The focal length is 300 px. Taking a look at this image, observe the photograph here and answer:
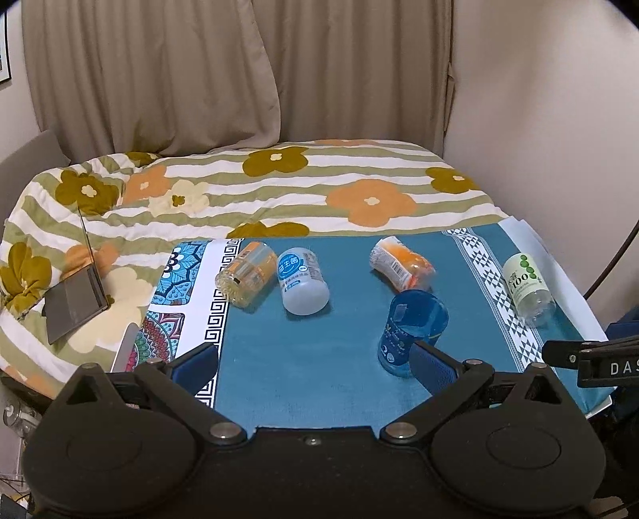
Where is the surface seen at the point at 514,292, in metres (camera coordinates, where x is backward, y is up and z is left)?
(-0.379, -0.023, -0.308)

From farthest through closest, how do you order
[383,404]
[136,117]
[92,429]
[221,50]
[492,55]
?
1. [136,117]
2. [221,50]
3. [492,55]
4. [383,404]
5. [92,429]

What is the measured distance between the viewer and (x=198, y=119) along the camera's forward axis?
1.261m

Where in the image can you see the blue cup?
(411, 331)

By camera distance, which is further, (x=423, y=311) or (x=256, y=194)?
(x=256, y=194)

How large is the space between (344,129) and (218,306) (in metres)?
1.317

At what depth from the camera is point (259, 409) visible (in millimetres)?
308

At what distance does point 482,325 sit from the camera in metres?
0.377

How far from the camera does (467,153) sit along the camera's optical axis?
1.214 meters

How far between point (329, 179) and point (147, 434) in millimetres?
1065

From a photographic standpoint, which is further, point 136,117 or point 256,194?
point 136,117

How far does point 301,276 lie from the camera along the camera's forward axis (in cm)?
36.9

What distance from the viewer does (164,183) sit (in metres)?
1.085

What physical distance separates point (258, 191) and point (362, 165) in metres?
0.421

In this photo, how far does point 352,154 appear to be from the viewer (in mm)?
1175

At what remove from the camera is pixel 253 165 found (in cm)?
112.4

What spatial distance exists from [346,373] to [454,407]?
0.933 ft

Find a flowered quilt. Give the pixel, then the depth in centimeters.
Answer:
[279,188], 100.5 centimeters

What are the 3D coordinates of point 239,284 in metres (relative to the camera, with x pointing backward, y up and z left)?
(-0.373, -0.009, 0.094)

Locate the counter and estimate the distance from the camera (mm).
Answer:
(303, 371), 342 mm
